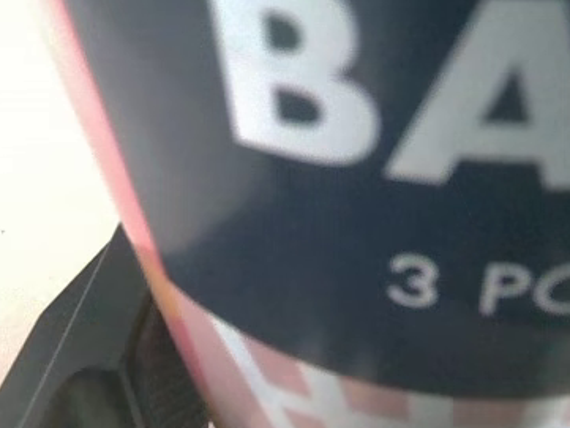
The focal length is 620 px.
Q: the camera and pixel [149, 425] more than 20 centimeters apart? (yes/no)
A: no
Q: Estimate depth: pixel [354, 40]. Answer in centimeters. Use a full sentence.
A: The estimated depth of pixel [354, 40] from the camera is 5.0 centimeters.
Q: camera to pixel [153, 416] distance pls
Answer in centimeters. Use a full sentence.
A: Looking through the camera, pixel [153, 416] is about 7.1 centimeters away.
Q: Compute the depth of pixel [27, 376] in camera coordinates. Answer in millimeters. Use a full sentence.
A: Seen from the camera, pixel [27, 376] lies at a depth of 66 millimeters.
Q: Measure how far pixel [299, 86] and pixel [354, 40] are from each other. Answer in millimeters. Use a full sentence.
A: Taking depth into account, pixel [299, 86] and pixel [354, 40] are 7 millimeters apart.
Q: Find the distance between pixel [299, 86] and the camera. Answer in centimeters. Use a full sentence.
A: Pixel [299, 86] lies at roughly 5.5 centimeters from the camera.
